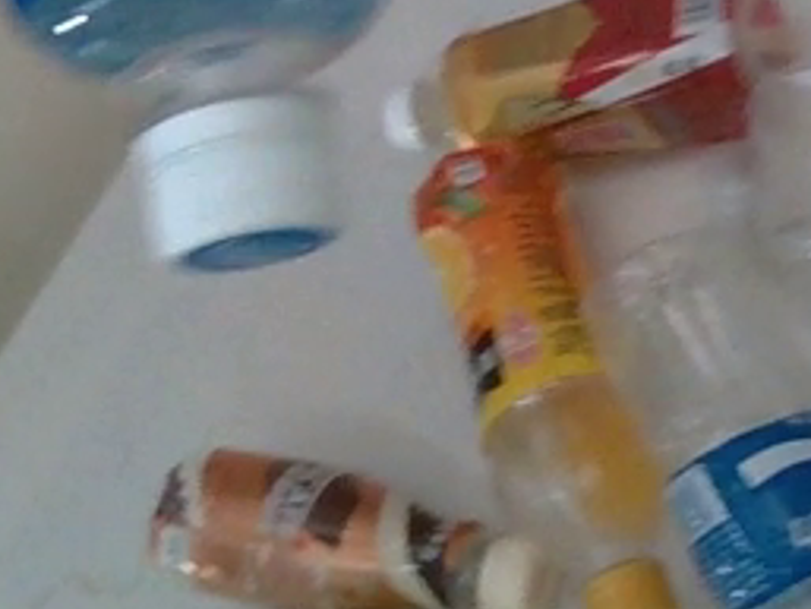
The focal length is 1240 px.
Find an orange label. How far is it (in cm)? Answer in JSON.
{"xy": [493, 225], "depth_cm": 48.8}
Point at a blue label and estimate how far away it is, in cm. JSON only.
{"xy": [781, 509], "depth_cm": 37.2}
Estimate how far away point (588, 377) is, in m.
0.439
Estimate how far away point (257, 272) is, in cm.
63.6
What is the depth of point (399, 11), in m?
0.685
